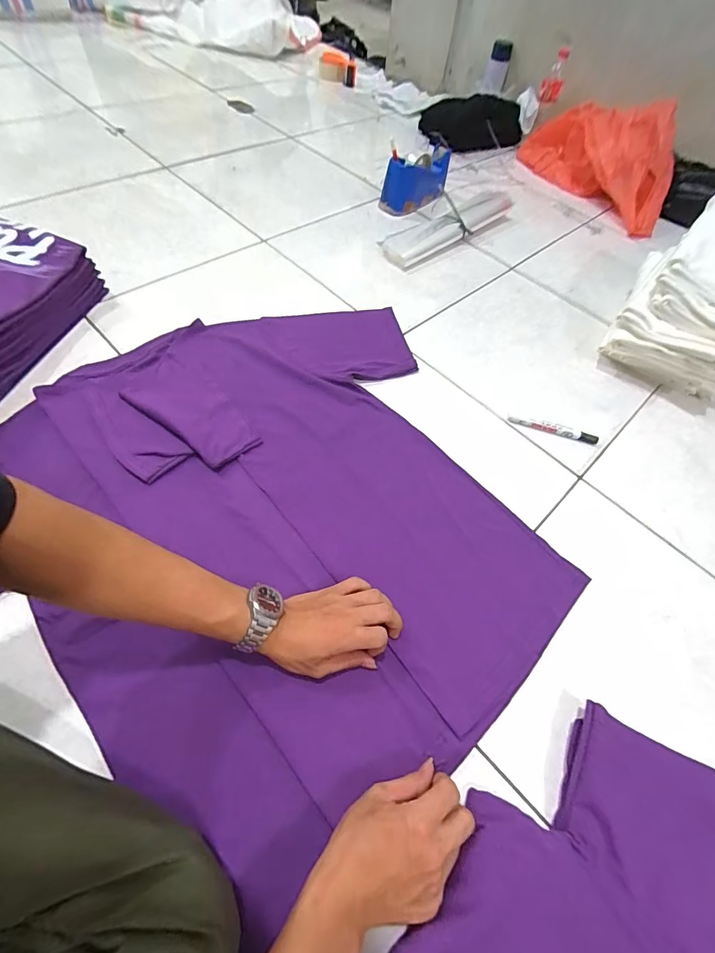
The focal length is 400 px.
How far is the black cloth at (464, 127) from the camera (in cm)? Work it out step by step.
Endpoints: (418, 128), (519, 115)
True span ≈ 28.2 cm
Apparent span = √((519 − 418)² + (128 − 115)²) = 102 px
Distance from the camera = focal length × true span / apparent span = 400 × 28.2 / 102 = 110.6 cm
